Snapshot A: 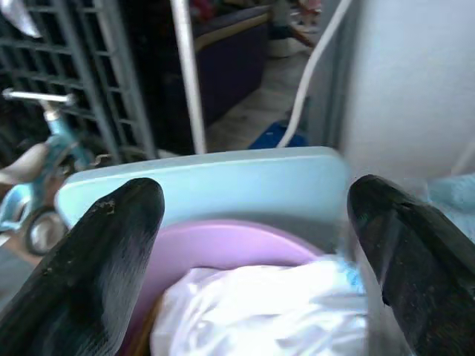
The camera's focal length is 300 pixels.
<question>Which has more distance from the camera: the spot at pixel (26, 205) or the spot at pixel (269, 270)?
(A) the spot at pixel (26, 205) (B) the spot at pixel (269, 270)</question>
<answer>A</answer>
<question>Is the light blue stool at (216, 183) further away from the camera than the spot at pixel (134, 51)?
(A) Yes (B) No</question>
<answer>B</answer>
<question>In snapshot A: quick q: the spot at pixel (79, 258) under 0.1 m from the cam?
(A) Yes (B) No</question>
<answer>A</answer>
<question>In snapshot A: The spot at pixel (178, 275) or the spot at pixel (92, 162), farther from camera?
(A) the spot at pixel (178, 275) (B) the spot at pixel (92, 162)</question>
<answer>B</answer>
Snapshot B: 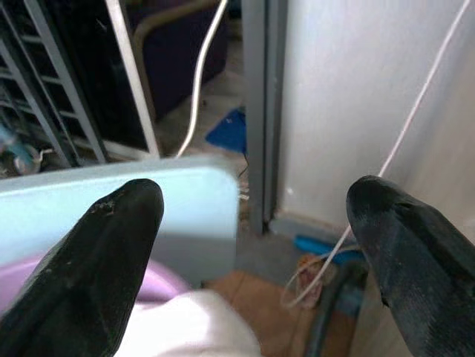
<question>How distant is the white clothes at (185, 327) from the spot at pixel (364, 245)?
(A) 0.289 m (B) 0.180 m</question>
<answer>B</answer>
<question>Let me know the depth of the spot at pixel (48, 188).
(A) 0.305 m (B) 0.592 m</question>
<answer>A</answer>
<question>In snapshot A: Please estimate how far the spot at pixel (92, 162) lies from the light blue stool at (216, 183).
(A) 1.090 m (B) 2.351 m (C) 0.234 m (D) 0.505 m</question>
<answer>A</answer>
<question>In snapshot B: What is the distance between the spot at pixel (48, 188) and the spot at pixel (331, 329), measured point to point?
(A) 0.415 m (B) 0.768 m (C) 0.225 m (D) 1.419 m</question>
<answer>B</answer>
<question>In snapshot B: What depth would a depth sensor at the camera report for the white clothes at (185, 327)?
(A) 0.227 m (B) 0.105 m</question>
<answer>A</answer>
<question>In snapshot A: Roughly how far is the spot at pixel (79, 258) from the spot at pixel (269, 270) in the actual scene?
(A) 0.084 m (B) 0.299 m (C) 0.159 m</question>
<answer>B</answer>
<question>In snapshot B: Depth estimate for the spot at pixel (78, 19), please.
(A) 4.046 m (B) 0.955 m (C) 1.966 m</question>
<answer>B</answer>
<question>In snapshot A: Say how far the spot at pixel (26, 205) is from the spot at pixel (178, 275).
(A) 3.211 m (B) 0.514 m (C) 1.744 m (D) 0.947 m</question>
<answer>D</answer>
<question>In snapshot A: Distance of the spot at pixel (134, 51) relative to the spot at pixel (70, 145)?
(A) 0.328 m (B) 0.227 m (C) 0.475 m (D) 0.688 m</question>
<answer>C</answer>
